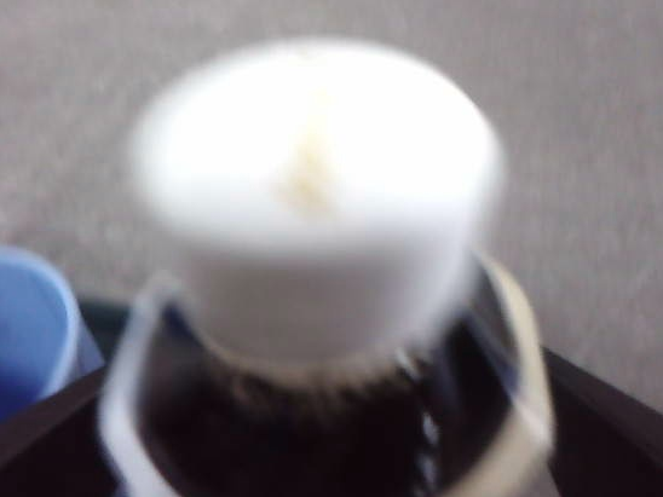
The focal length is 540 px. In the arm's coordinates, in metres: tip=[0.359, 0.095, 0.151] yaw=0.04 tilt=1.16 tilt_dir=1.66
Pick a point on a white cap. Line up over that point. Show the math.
White cap: at (320, 175)
Going straight down, the gripper lands at: (341, 366)
Error right in the picture ≈ -0.008 m
Error up in the picture ≈ 0.076 m
Picture right, in the arm's axes = (cos(yaw), sin(yaw)) = (cos(0.04), sin(0.04)) = (0.999, 0.040)
Picture up, in the arm's axes = (-sin(yaw), cos(yaw)) = (-0.040, 0.999)
Move = error right * picture right + error up * picture up = -0.008 * (0.999, 0.040) + 0.076 * (-0.040, 0.999) = (-0.011, 0.076) m
New position = tip + move = (0.359, 0.095) + (-0.011, 0.076) = (0.348, 0.171) m
Distance to move = sqrt((-0.011)^2 + 0.076^2) = 0.077 m
Already lined up (within 0.02 m)? 0.077 >= 0.02, so no
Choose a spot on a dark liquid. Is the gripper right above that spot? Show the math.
Dark liquid: at (269, 457)
Going straight down, the gripper lands at: (341, 366)
Error right in the picture ≈ -0.006 m
Error up in the picture ≈ -0.038 m
Picture right, in the arm's axes = (cos(yaw), sin(yaw)) = (cos(0.04), sin(0.04)) = (0.999, 0.040)
Picture up, in the arm's axes = (-sin(yaw), cos(yaw)) = (-0.040, 0.999)
Move = error right * picture right + error up * picture up = -0.006 * (0.999, 0.040) + (-0.038) * (-0.040, 0.999) = (-0.004, -0.038) m
New position = tip + move = (0.359, 0.095) + (-0.004, -0.038) = (0.355, 0.057) m
Distance to move = sqrt((-0.004)^2 + (-0.038)^2) = 0.038 m
Lined up (within 0.02 m)? 0.038 >= 0.02, so no
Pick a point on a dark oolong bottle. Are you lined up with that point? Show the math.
Dark oolong bottle: at (328, 363)
Going straight down, the gripper lands at: (341, 366)
Error right in the picture ≈ 0.002 m
Error up in the picture ≈ -0.025 m
Picture right, in the arm's axes = (cos(yaw), sin(yaw)) = (cos(0.04), sin(0.04)) = (0.999, 0.040)
Picture up, in the arm's axes = (-sin(yaw), cos(yaw)) = (-0.040, 0.999)
Move = error right * picture right + error up * picture up = 0.002 * (0.999, 0.040) + (-0.025) * (-0.040, 0.999) = (0.003, -0.025) m
New position = tip + move = (0.359, 0.095) + (0.003, -0.025) = (0.362, 0.070) m
Distance to move = sqrt(0.003^2 + (-0.025)^2) = 0.025 m
Lined up (within 0.02 m)? 0.025 >= 0.02, so no
